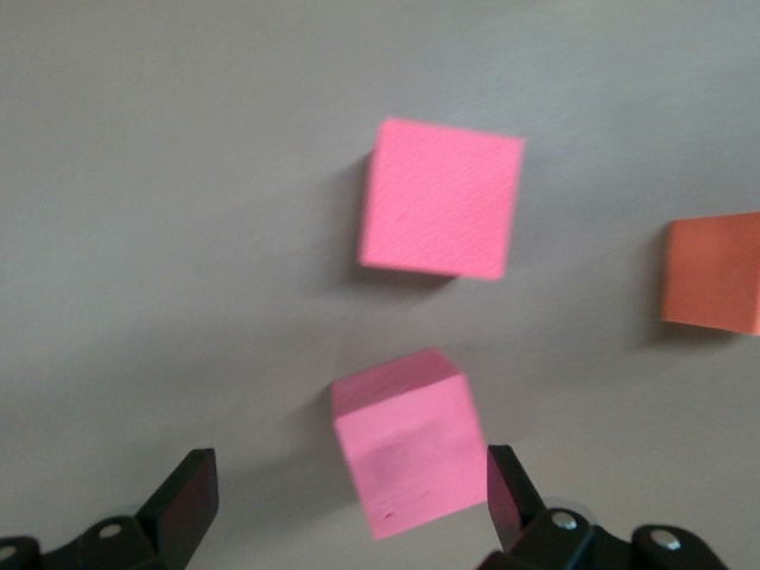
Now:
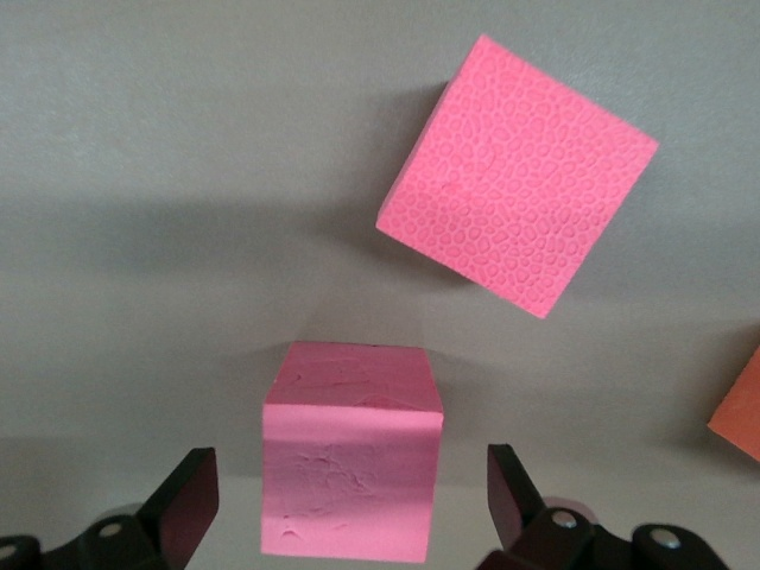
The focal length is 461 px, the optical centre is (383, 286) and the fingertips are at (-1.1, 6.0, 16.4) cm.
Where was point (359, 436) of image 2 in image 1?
[411, 416]
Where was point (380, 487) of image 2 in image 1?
[442, 448]
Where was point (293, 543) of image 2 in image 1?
[395, 521]
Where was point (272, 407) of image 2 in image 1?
[341, 420]
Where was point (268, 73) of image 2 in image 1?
[242, 194]
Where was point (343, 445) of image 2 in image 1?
[402, 428]
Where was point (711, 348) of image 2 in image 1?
[635, 262]
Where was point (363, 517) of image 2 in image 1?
[438, 477]
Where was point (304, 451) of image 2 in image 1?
[376, 444]
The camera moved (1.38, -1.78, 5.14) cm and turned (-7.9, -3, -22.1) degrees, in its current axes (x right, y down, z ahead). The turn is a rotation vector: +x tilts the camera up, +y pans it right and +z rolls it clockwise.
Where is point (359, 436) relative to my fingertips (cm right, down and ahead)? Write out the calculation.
In image 1: (411, 416)
Lens distortion: small
With the camera's turn undone = (411, 416) rotated by (7.9, 3, 22.1) degrees = (396, 357)
Shift in y = 357 - 436 = -79 px
Pixels from centre = 357 - 286 = 71 px
Depth = (focal length * move down - pixels from centre * move ahead) / shift = (461 * (-1.78) - 71 * 5.14) / (-79) = (-820.58 - 364.94) / (-79) = -1185.52 / (-79) = 15.0 cm
Right of the camera = (x - centre x) * depth / focal length = (359 - 383) * 15.0 / 461 = -0.8 cm
Down from the camera = (y - centre y) * depth / focal length = (436 - 286) * 15.0 / 461 = 4.9 cm
From the fingertips = (right, down, depth) - fingertips = (-0.8, 4.9, 15.0) - (-1.1, 6.0, 16.4) = (0.3, -1.1, -1.4) cm
If I closed now, would that point be between the fingertips? maybe
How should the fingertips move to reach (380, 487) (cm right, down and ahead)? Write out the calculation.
In image 1: (442, 448)
Lens distortion: small
With the camera's turn undone = (442, 448) rotated by (7.9, 3, 22.1) degrees = (412, 396)
Shift in y = 396 - 487 = -91 px
Pixels from centre = 396 - 286 = 110 px
Depth = (focal length * move down - pixels from centre * move ahead) / shift = (461 * (-1.78) - 110 * 5.14) / (-91) = (-820.58 - 565.4) / (-91) = -1385.98 / (-91) = 15.2 cm
Right of the camera = (x - centre x) * depth / focal length = (380 - 383) * 15.2 / 461 = -0.1 cm
Down from the camera = (y - centre y) * depth / focal length = (487 - 286) * 15.2 / 461 = 6.6 cm
From the fingertips = (right, down, depth) - fingertips = (-0.1, 6.6, 15.2) - (-1.1, 6.0, 16.4) = (1.0, 0.6, -1.2) cm
If I closed now, would that point be between the fingertips? yes
